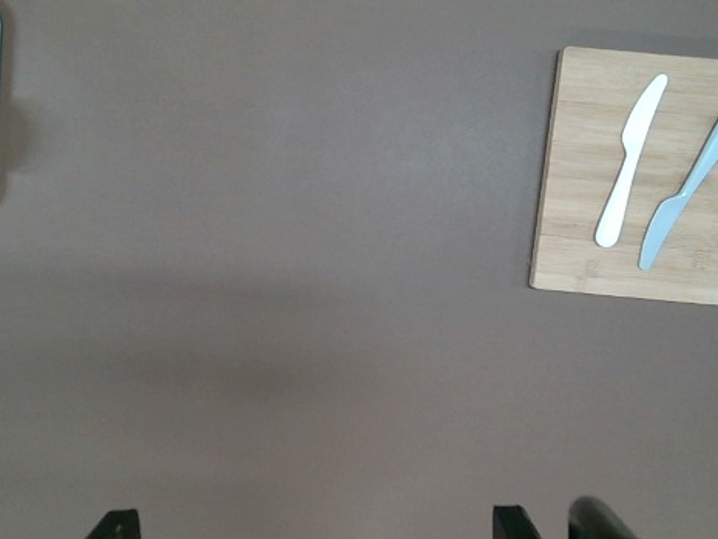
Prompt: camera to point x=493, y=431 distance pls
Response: I'd estimate 0.643 m.

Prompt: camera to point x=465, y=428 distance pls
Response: I'd estimate 0.642 m.

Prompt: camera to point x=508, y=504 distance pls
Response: I'd estimate 0.651 m.

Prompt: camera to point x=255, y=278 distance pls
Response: I'd estimate 0.627 m.

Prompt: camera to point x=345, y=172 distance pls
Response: I'd estimate 0.615 m.

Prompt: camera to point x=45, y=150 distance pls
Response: I'd estimate 0.615 m.

